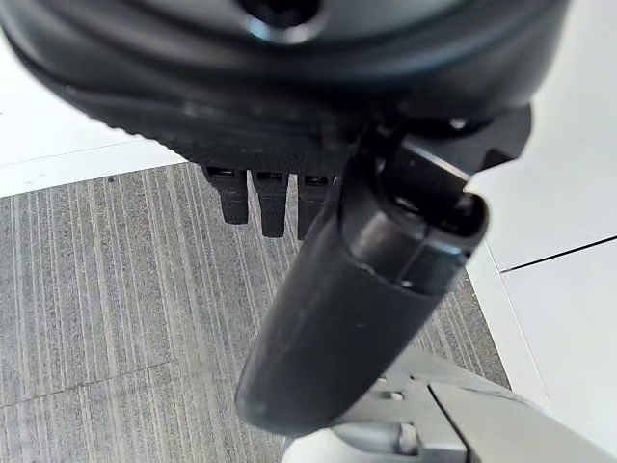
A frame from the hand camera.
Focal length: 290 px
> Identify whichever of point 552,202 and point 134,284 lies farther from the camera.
Point 134,284
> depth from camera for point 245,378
78 mm
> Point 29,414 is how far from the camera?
531 mm
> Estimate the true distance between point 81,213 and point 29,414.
399 mm
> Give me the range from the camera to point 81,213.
641 mm
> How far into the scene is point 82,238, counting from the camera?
626 mm
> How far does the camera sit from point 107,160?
634 mm
